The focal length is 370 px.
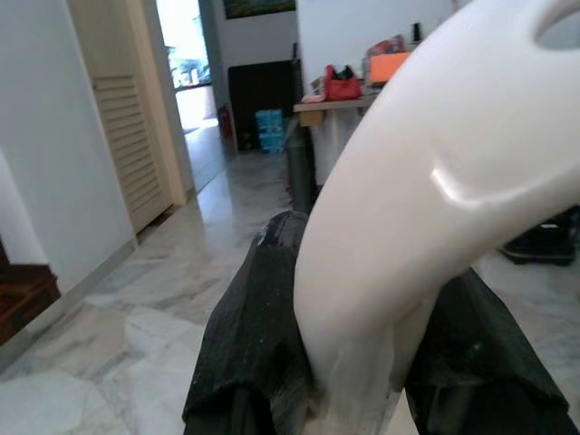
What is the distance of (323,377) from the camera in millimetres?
63

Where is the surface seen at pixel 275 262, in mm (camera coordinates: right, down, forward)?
(-3, 9, 65)

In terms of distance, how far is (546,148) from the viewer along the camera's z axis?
47mm

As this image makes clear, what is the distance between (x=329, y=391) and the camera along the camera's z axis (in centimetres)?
6.5

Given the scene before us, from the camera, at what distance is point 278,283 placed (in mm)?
62

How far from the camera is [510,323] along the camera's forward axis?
0.065m

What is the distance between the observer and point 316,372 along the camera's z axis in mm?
63

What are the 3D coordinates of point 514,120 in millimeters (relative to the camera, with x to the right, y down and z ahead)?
(30, -12, 48)

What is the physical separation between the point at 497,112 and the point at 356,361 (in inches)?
1.66

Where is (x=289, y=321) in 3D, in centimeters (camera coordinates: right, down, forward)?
(0.0, 1.8, 5.9)

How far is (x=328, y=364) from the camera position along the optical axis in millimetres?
60

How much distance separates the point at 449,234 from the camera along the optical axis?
0.054 meters

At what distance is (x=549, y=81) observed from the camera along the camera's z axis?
4.6 centimetres
